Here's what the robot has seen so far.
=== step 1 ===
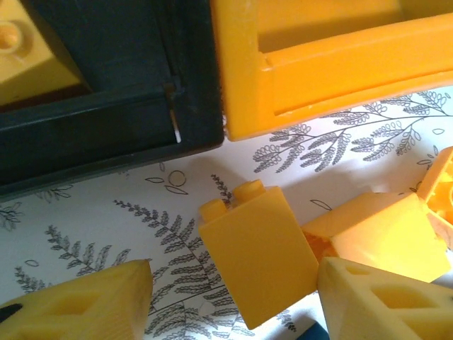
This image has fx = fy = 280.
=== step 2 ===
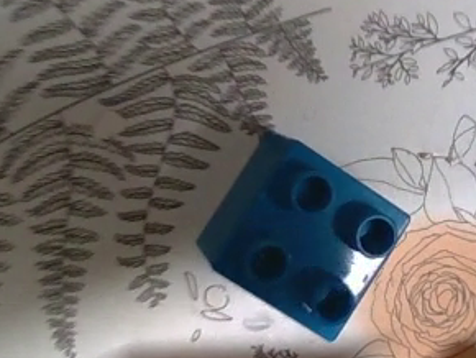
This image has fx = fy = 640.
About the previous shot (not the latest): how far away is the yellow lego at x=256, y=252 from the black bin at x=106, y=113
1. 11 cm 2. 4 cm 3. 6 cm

3

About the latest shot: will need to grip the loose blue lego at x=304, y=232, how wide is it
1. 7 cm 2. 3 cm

2

